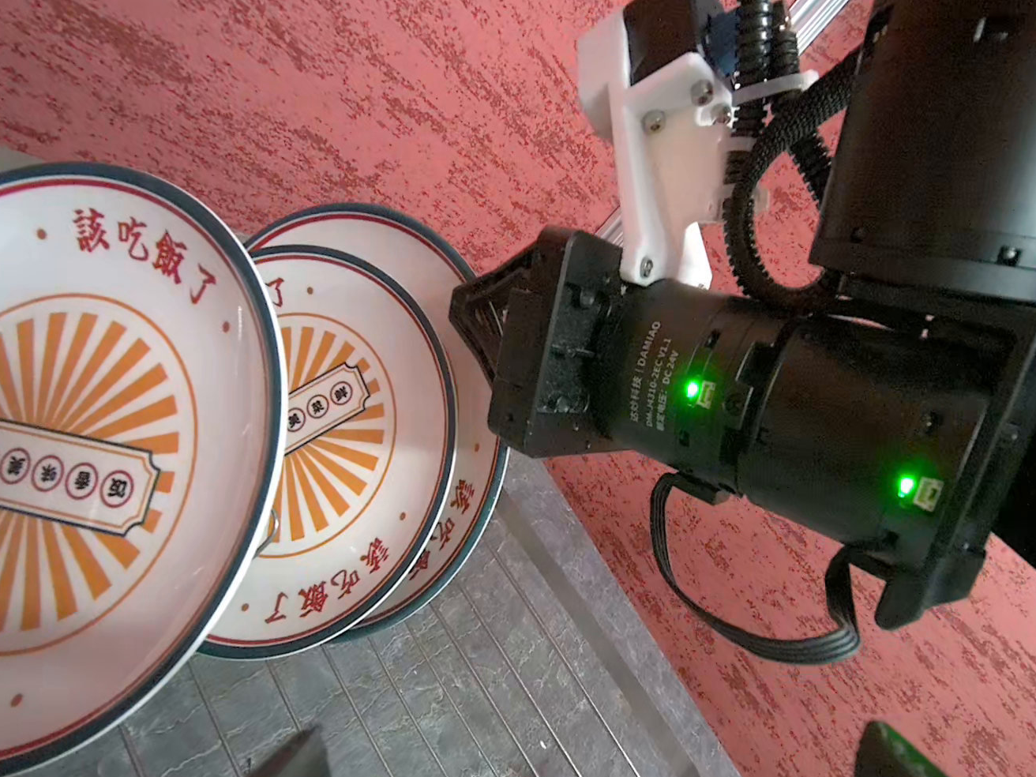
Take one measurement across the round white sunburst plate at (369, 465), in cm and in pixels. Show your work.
Real span: about 16.5 cm
Edges: (317, 644), (365, 263)
Apparent span = sqrt((365 - 317)^2 + (644 - 263)^2) = 384 px
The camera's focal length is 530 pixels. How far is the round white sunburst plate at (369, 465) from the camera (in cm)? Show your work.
Distance from the camera = focal length * real span / apparent span = 530 * 16.5 / 384 = 22.8 cm
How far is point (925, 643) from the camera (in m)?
0.59
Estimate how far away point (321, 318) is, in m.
0.27
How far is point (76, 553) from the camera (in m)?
0.17
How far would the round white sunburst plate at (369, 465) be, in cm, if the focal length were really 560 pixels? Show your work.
Distance from the camera = focal length * real span / apparent span = 560 * 16.5 / 384 = 24.1 cm
